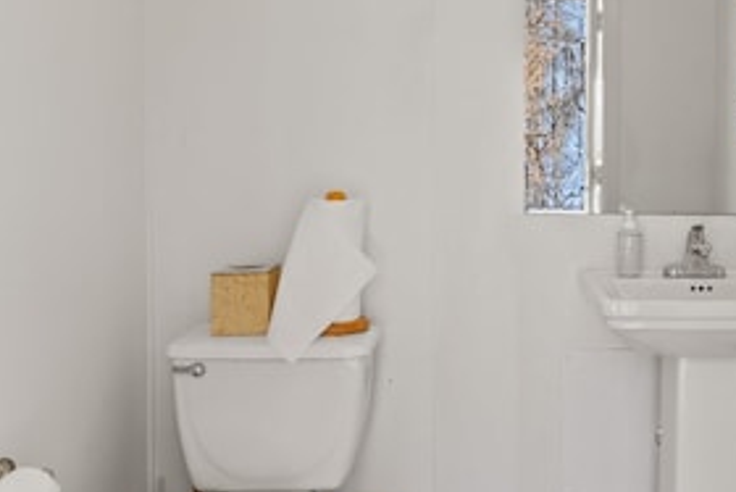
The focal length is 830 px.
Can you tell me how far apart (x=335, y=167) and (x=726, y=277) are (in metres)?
1.03

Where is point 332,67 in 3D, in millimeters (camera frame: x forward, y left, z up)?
(2139, 81, 458)

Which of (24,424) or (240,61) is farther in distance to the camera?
(240,61)

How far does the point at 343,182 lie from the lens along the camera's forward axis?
217 centimetres

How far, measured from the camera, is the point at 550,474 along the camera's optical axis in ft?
7.09

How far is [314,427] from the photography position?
202cm

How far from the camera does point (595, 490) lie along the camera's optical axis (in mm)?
2136

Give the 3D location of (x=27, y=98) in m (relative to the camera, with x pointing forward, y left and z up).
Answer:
(1.76, 0.64, 0.29)

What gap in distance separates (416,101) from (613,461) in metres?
1.06

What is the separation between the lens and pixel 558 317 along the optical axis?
2.12 m

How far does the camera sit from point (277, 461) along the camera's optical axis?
2048 millimetres

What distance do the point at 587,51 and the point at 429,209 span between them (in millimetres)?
574

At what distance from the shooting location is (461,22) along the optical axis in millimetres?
2065

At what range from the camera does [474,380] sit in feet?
7.13

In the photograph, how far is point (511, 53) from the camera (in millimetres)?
2048

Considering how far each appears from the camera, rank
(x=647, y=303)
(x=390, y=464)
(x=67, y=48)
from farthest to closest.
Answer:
(x=390, y=464) → (x=67, y=48) → (x=647, y=303)

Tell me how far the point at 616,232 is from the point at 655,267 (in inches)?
5.5

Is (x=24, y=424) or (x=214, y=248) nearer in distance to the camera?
(x=24, y=424)

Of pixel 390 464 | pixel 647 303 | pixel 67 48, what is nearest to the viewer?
pixel 647 303

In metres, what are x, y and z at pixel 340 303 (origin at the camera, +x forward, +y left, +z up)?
(1.99, 0.05, -0.13)

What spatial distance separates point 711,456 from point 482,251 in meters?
0.75

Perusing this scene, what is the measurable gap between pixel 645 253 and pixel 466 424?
0.64 meters

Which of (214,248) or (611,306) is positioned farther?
(214,248)
